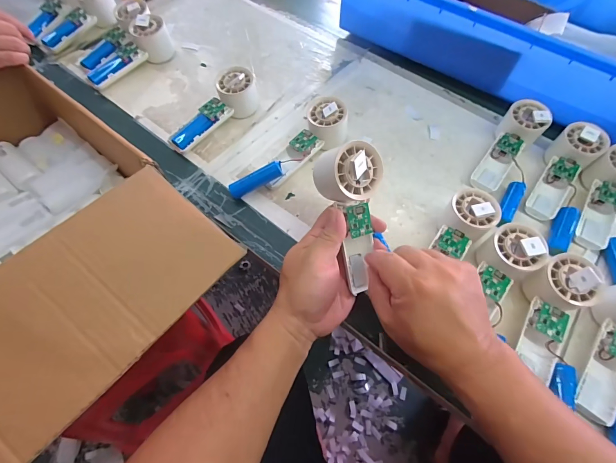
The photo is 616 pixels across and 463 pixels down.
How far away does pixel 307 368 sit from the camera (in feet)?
3.213

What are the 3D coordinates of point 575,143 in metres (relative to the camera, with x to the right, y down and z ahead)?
(0.369, -0.122, 0.445)

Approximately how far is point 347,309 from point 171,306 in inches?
6.99

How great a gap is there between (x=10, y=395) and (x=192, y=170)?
0.305 m

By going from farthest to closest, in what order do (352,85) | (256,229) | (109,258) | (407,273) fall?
(352,85) → (256,229) → (109,258) → (407,273)

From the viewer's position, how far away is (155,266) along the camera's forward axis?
1.052ft

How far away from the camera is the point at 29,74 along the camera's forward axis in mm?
446

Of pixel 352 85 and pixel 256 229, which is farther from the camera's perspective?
pixel 352 85

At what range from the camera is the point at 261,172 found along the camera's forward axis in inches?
16.46

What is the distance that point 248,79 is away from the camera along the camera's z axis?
0.476 m

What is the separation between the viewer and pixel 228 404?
280 millimetres

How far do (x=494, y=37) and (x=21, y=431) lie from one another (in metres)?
0.718

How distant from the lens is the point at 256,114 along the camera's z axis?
0.515 m

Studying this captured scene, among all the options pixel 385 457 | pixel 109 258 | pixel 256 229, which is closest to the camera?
pixel 109 258

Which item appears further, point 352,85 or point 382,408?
point 382,408

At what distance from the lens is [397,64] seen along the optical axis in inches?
23.45

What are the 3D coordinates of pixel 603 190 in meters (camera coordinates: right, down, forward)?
(0.392, -0.055, 0.428)

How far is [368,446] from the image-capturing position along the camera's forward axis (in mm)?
903

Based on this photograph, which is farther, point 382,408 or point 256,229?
point 382,408

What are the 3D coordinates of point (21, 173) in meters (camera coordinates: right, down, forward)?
(-0.416, -0.084, 0.468)

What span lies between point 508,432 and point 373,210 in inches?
10.58

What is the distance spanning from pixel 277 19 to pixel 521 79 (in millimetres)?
449

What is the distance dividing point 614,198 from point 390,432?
2.670 feet
